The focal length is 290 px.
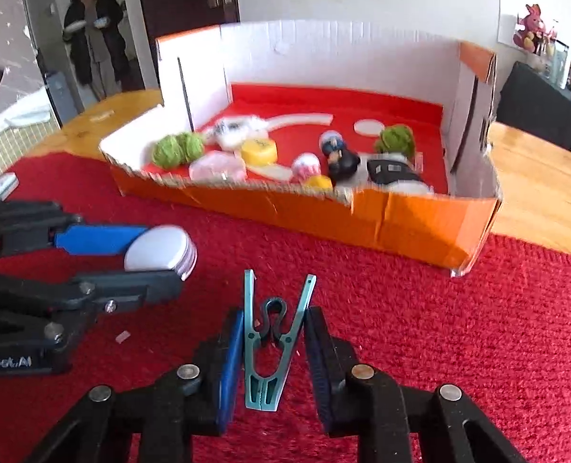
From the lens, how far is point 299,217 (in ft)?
0.512

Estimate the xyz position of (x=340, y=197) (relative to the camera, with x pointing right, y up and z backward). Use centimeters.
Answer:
(2.3, 1.4, -12.1)

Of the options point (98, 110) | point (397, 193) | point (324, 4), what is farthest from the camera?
point (324, 4)

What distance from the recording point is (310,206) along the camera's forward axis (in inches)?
5.43

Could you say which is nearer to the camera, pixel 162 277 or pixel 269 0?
pixel 162 277

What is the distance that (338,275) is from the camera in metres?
0.156

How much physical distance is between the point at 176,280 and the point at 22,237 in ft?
0.303

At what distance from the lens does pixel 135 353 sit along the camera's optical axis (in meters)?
0.126

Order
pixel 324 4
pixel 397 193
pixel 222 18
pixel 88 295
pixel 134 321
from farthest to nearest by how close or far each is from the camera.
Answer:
1. pixel 324 4
2. pixel 222 18
3. pixel 134 321
4. pixel 397 193
5. pixel 88 295

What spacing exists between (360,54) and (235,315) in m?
0.287

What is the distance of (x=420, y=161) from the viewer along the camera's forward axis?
23.1 centimetres

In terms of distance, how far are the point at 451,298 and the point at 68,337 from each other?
17.4 cm

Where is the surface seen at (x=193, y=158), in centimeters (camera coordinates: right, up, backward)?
(-7.6, 6.1, -23.1)

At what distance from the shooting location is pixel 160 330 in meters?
0.135

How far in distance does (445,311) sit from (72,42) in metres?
2.889

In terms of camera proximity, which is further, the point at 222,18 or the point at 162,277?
the point at 222,18

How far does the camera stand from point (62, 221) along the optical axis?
0.127 metres

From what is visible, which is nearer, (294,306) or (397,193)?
(397,193)

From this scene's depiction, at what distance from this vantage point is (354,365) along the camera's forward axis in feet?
0.261

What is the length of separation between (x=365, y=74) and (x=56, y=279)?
34.2 cm

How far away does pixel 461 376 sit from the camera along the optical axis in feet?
0.351

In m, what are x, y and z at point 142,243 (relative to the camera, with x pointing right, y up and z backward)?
(-0.078, -0.006, -0.146)

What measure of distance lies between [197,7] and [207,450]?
1.382m
